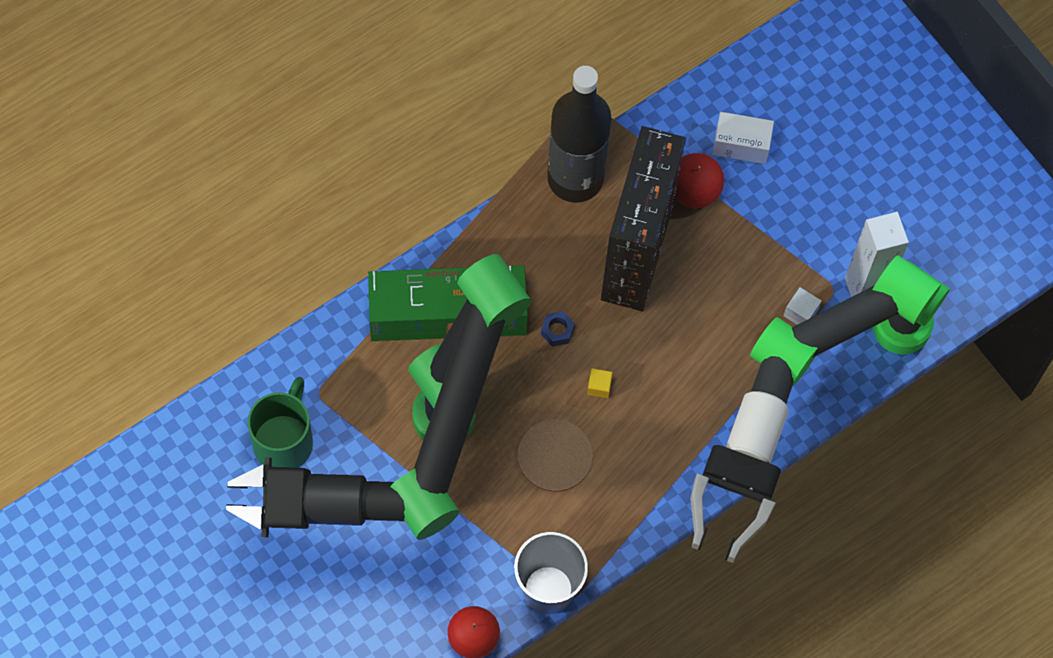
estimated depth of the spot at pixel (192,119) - 421 centimeters
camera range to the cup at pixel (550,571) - 332 centimeters
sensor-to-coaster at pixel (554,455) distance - 338 centimeters
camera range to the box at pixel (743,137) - 350 centimeters
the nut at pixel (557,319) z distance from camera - 343 centimeters
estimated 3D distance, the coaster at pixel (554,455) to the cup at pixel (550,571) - 15 centimeters
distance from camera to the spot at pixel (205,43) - 426 centimeters
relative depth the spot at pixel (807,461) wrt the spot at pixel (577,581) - 76 centimeters
